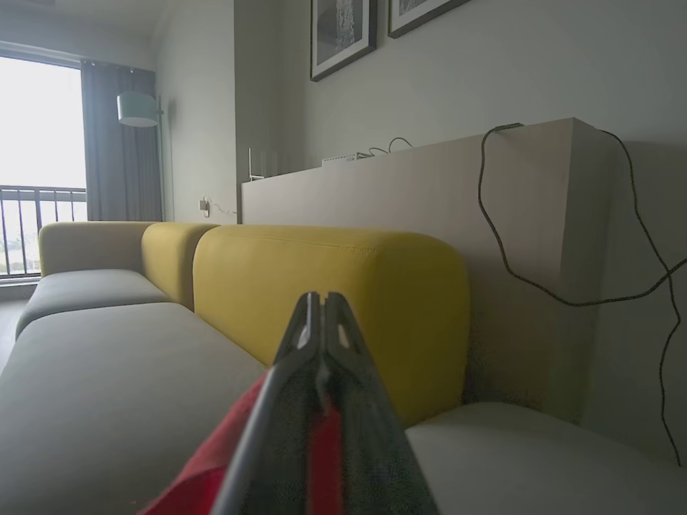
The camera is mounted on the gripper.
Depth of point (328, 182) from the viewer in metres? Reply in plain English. 1.23 m or so.
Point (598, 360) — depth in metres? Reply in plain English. Roughly 0.82 m from the viewpoint.
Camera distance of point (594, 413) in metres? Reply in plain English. I'd say 0.82 m.
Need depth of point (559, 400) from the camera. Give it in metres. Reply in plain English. Roughly 0.71 m.
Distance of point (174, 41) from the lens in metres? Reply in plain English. The camera is 2.59 m from point (174, 41).
